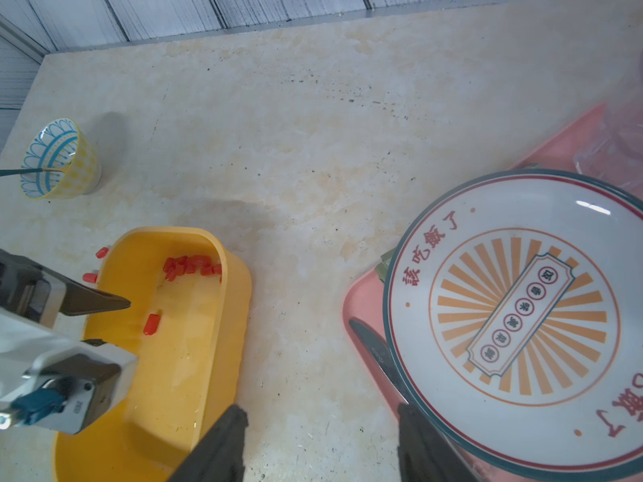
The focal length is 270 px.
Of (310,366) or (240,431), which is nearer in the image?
(240,431)

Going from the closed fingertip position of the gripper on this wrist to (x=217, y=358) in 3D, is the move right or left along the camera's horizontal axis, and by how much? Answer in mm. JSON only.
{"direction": "left", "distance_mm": 94}

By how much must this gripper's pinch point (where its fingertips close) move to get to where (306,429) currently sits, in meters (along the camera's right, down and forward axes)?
(-0.015, 0.111, 0.155)

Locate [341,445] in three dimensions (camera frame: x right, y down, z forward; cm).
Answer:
(1.9, 17.2, 23.5)

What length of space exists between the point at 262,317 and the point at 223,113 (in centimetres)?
27.7

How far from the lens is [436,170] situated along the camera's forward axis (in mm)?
278

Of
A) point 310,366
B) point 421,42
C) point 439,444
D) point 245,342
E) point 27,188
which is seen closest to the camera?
point 439,444

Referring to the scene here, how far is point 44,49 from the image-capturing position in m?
0.622

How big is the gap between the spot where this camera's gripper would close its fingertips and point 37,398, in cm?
16.5

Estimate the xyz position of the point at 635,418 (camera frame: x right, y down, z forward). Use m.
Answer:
(0.203, 0.107, 0.167)

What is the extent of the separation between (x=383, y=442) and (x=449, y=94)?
1.074ft

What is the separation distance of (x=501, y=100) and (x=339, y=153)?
0.555 feet

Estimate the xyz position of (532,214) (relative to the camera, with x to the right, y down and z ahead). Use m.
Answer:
(0.168, -0.019, 0.215)

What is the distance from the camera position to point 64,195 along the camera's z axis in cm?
39.4

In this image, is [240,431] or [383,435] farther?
[383,435]

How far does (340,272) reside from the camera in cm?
27.8

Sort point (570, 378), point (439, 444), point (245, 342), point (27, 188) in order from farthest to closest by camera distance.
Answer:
point (27, 188), point (245, 342), point (570, 378), point (439, 444)

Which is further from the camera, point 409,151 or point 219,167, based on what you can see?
point 219,167

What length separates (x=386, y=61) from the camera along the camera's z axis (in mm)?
334

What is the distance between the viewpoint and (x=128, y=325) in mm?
313

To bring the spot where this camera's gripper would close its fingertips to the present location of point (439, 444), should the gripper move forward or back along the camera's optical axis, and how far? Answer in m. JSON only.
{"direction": "back", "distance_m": 0.022}

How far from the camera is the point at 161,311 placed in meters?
0.332

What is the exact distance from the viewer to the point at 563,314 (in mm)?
198

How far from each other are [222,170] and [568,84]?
0.385m

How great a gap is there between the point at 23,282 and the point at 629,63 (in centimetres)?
51.5

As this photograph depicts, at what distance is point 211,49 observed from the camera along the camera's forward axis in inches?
17.26

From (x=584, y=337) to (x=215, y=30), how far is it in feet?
2.018
